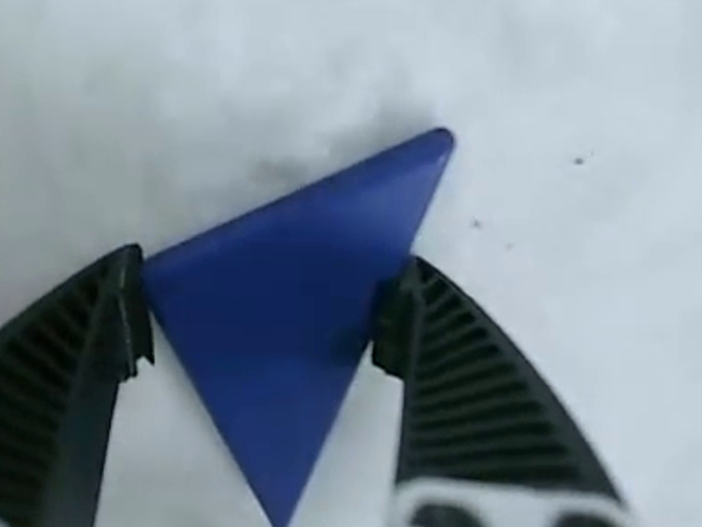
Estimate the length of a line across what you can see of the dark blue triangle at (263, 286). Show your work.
Real size ≈ 3.0 cm
Opposite edges: (173, 246), (371, 334)
Size in pixels = √((371 - 173)² + (334 - 246)²) = 217 px
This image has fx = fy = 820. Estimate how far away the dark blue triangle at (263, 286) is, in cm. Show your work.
Depth = focal length × real size / size in pixels = 820 × 3.0 / 217 = 11.3 cm
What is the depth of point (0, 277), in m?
0.121
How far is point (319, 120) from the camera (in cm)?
11.0
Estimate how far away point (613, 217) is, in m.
0.110
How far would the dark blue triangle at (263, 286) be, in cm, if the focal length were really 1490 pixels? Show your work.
Depth = focal length × real size / size in pixels = 1490 × 3.0 / 217 = 20.6 cm
